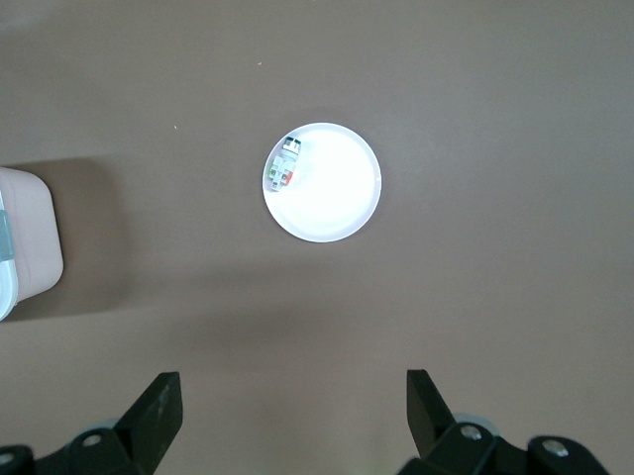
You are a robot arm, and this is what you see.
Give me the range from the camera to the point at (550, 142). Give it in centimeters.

59.4 cm

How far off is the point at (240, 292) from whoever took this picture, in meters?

0.632 m

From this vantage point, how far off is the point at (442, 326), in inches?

24.7 in

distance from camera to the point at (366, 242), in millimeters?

618 mm

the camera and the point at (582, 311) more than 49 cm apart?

yes

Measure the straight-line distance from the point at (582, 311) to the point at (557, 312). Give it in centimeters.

4.2 cm

